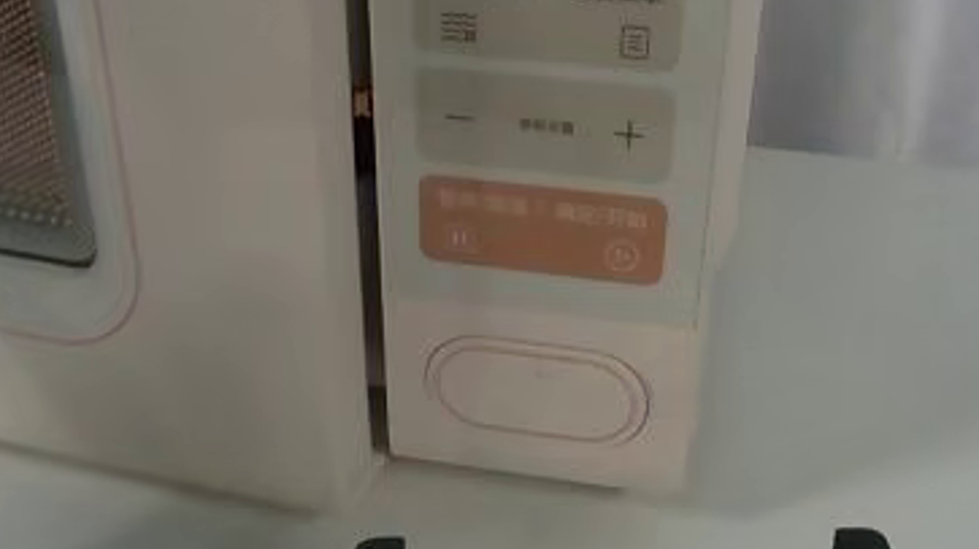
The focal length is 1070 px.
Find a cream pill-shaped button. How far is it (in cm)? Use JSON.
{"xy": [536, 388], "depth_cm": 27.3}
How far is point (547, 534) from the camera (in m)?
0.287
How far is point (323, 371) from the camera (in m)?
0.276
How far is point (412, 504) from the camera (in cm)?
29.4
